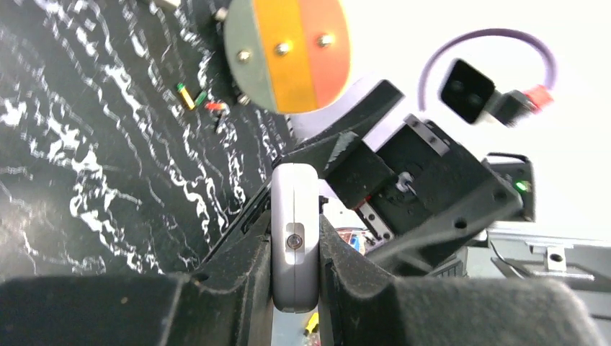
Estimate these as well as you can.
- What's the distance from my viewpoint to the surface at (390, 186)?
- 26.6 cm, roughly.
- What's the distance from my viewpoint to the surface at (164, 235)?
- 46.4 cm, roughly.
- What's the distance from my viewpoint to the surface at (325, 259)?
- 9.9 cm, roughly.
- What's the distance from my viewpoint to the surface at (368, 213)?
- 26.8 cm, roughly.
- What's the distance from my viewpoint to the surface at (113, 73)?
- 39.3 cm, roughly.
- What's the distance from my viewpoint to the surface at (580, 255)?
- 78.6 cm, roughly.
